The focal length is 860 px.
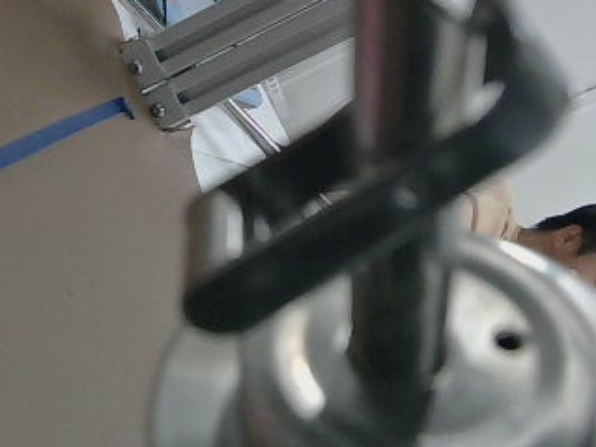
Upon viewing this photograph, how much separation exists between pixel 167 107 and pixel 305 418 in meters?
0.46

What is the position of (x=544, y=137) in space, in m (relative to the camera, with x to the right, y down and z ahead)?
(0.039, -0.014, 0.135)

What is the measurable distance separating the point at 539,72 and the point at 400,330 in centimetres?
5.1

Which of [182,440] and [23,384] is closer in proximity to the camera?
[182,440]

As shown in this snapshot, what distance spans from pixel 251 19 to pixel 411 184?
1.463 feet

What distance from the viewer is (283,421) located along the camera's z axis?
154mm

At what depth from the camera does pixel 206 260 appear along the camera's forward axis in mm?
154

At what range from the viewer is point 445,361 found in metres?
0.16

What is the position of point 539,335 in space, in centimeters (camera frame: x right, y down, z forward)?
(4.5, 2.1, 16.4)

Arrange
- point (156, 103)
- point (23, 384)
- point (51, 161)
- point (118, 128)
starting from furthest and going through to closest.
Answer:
point (156, 103)
point (118, 128)
point (51, 161)
point (23, 384)

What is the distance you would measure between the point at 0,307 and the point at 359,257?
279mm

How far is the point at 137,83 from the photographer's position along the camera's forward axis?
0.59m

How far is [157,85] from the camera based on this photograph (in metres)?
0.58

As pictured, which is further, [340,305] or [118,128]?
[118,128]

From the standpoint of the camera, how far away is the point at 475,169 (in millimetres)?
135

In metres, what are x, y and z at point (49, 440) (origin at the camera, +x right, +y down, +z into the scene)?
(-0.105, 0.091, 0.376)

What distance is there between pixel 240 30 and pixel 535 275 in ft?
1.38

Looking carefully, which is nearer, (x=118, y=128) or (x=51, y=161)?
(x=51, y=161)

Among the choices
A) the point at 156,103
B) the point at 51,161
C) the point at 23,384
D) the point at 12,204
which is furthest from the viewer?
the point at 156,103

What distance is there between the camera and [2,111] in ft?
1.44

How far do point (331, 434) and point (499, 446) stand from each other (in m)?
0.03

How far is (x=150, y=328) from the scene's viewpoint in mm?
492

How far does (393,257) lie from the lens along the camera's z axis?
14.6 centimetres
